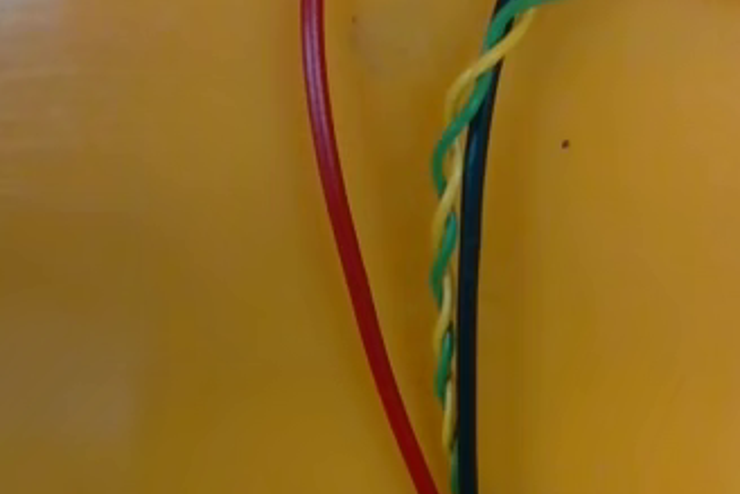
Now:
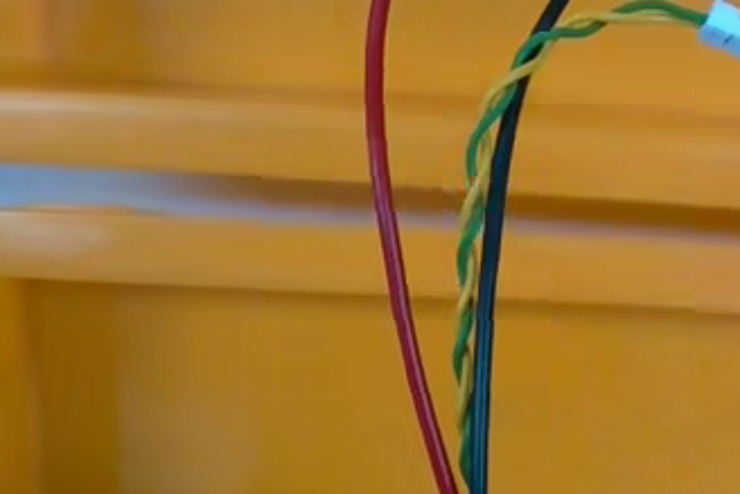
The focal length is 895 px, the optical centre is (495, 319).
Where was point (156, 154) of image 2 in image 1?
out of view
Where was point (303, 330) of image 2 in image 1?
out of view
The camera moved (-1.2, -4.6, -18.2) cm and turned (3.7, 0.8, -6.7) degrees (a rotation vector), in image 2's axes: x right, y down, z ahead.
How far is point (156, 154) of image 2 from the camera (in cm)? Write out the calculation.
Match in image 1: out of view, so can't triangulate
Estimated depth: about 18.7 cm
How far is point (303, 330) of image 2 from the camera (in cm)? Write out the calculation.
Match in image 1: out of view, so can't triangulate
Estimated depth: about 26.0 cm
